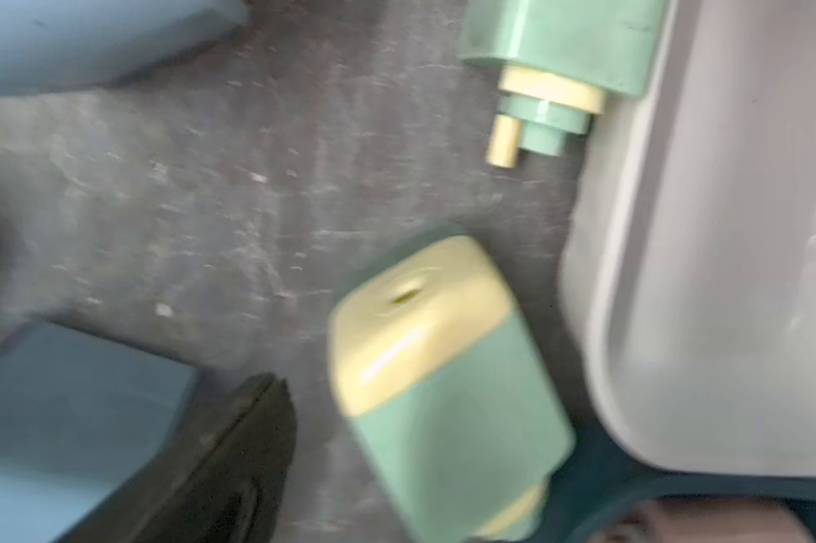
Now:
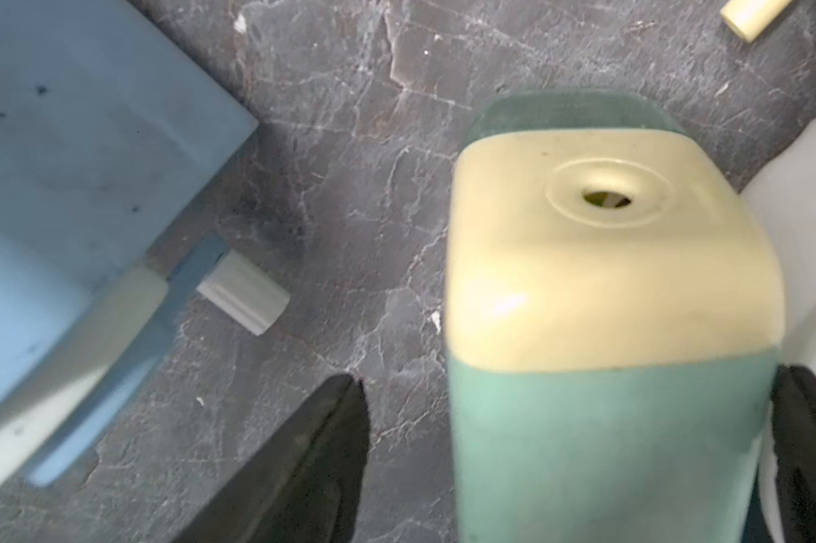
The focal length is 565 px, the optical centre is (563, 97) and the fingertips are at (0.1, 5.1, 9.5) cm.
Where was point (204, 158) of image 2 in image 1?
[169, 401]
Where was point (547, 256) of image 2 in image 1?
[374, 341]
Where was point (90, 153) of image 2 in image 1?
[103, 423]
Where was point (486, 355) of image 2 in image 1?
[369, 408]
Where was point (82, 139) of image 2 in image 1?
[94, 418]
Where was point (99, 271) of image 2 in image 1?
[134, 477]
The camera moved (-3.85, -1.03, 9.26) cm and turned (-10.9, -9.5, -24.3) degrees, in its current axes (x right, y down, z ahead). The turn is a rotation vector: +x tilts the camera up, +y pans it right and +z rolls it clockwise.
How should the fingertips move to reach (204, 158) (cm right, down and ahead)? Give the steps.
In image 1: (169, 401)
Lens distortion: small, but non-square pixels can throw off triangulation
Depth by eye: about 11.8 cm
Right of the camera = (x - centre x) * depth / focal length = (204 - 563) * 11.8 / 565 = -7.5 cm
Down from the camera = (y - centre y) * depth / focal length = (158 - 97) * 11.8 / 565 = 1.3 cm
Offset = (right, down, depth) - fingertips = (-7.5, 1.3, 11.8) - (0.1, 5.1, 9.5) = (-7.6, -3.8, 2.3) cm
Between the fingers? no
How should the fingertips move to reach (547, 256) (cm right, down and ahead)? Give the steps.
In image 1: (374, 341)
Lens distortion: small, but non-square pixels can throw off triangulation
Depth by eye: about 8.8 cm
Right of the camera: about -0.3 cm
Down from the camera: about 2.3 cm
Offset = (right, down, depth) - fingertips = (-0.3, 2.3, 8.8) - (0.1, 5.1, 9.5) = (-0.4, -2.8, -0.7) cm
Between the fingers? no
